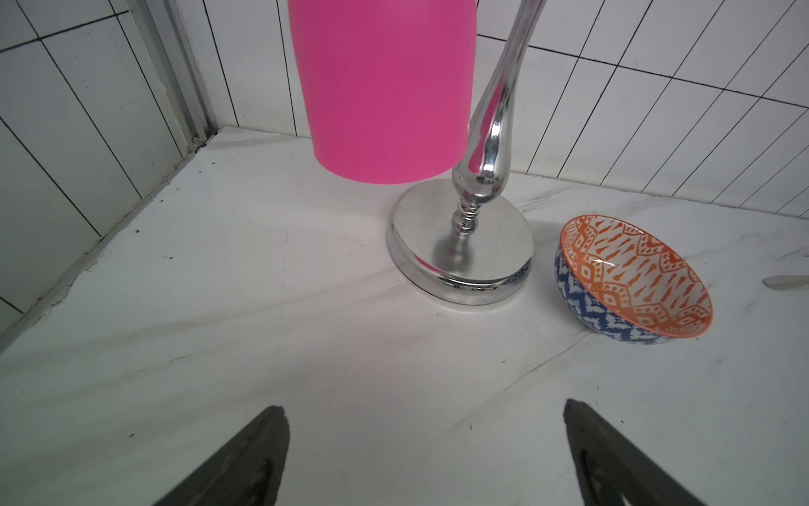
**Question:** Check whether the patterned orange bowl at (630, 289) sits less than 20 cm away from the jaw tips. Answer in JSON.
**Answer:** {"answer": false}

